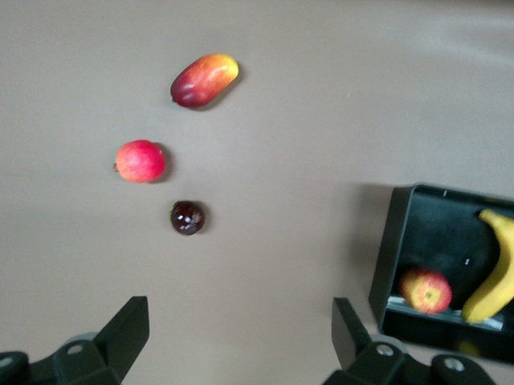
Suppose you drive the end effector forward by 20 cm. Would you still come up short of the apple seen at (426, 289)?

yep

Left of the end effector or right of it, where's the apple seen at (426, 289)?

right

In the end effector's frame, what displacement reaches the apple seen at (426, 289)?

27.6 cm right, 11.5 cm down, 32.1 cm forward

